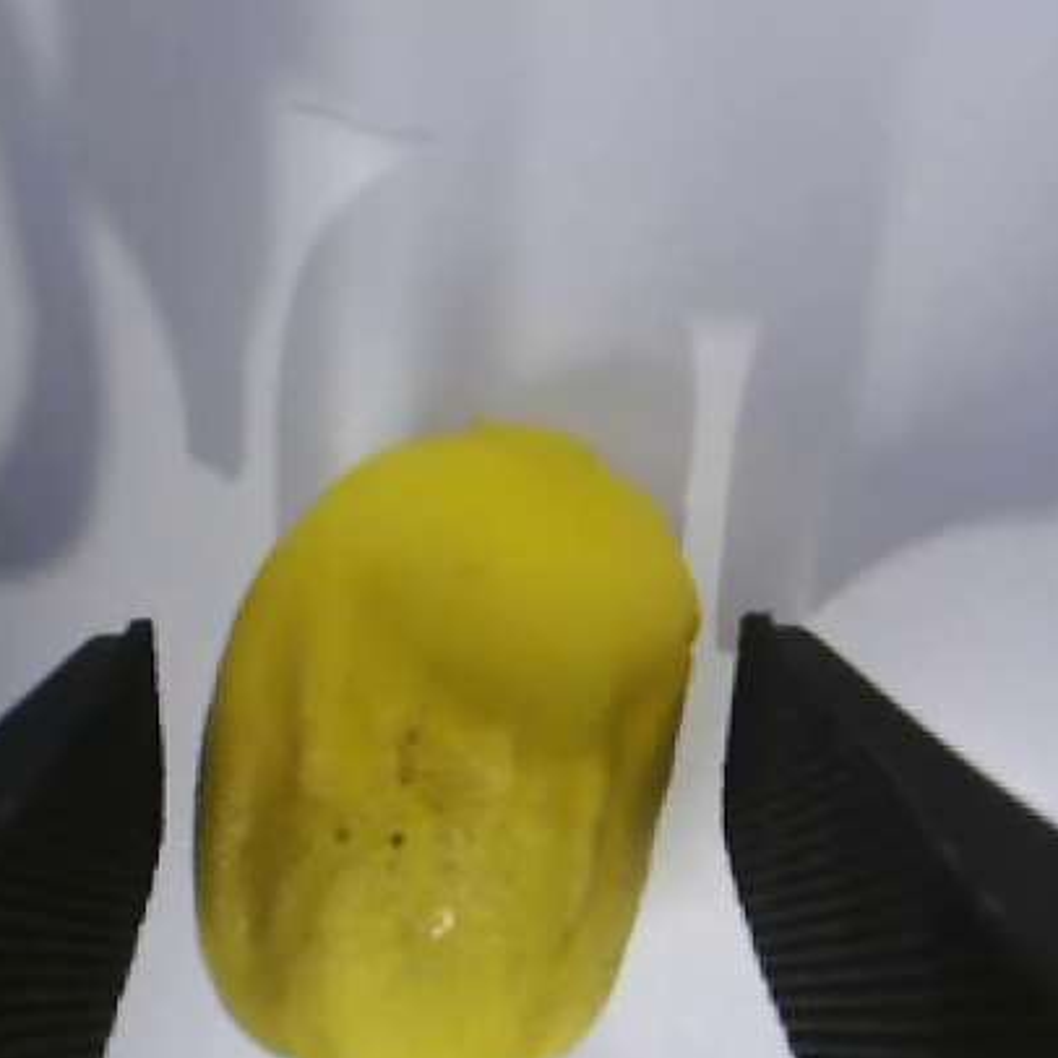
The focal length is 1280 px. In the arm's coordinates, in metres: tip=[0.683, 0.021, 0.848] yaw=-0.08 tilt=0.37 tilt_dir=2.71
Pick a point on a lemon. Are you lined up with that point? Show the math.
Lemon: pixel (446, 809)
Where the gripper would land: (436, 716)
Error right in the picture: about 0.008 m
Error up in the picture: about 0.004 m
Picture right, in the arm's axes = (cos(yaw), sin(yaw)) = (cos(-0.08), sin(-0.08)) = (0.997, -0.080)
Picture up, in the arm's axes = (-sin(yaw), cos(yaw)) = (0.080, 0.997)
Move = error right * picture right + error up * picture up = 0.008 * (0.997, -0.080) + 0.004 * (0.080, 0.997) = (0.008, 0.003) m
Target = tip + move = (0.683, 0.021) + (0.008, 0.003) = (0.691, 0.024) m
Length of the move = sqrt(0.008^2 + 0.003^2) = 0.009 m
Lined up (within 0.02 m)? 0.009 < 0.02, so yes
